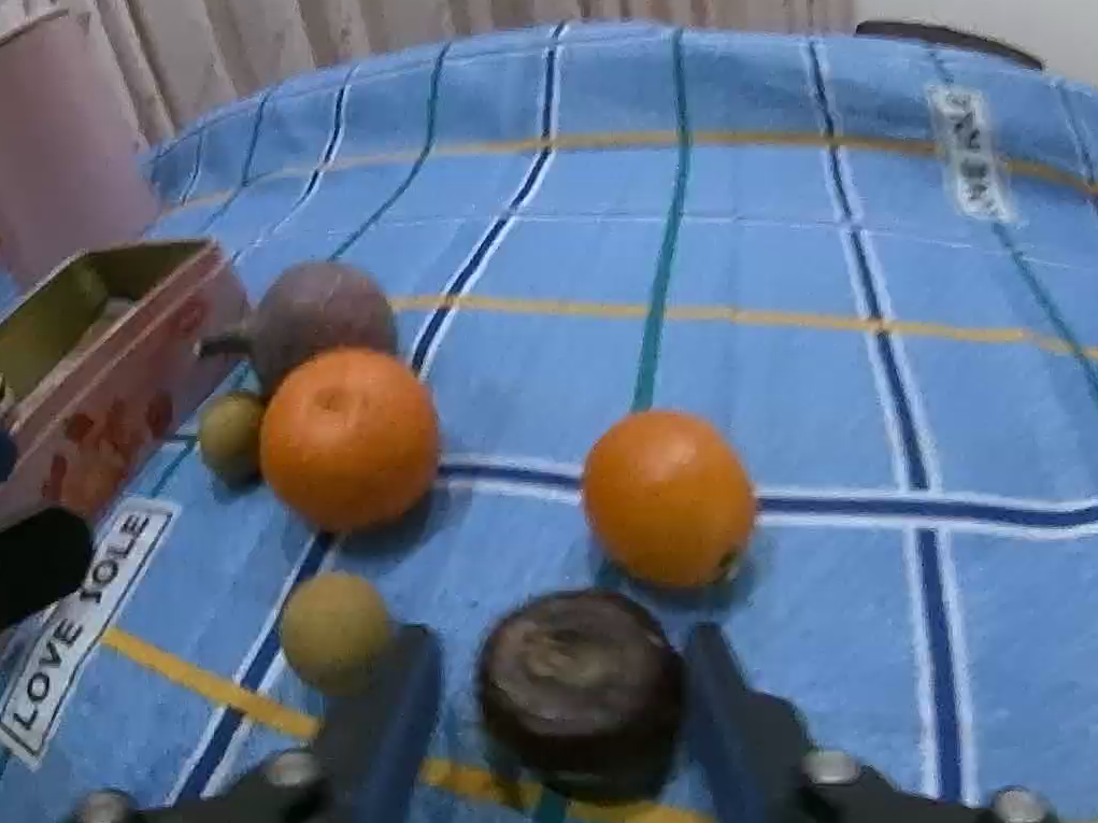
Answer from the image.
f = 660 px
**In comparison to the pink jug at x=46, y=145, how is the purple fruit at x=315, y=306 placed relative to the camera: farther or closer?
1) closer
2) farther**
1

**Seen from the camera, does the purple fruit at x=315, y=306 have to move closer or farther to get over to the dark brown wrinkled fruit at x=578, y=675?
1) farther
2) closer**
2

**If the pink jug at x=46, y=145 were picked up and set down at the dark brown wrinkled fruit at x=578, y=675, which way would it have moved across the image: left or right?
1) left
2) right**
2

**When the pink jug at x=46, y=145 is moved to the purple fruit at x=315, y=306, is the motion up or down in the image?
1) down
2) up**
1

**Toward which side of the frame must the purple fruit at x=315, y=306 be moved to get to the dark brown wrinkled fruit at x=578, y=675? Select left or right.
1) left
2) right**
2

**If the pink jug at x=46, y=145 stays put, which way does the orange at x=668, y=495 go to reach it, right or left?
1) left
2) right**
1

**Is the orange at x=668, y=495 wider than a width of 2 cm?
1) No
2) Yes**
2

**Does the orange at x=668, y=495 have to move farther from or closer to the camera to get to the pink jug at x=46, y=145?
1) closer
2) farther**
2

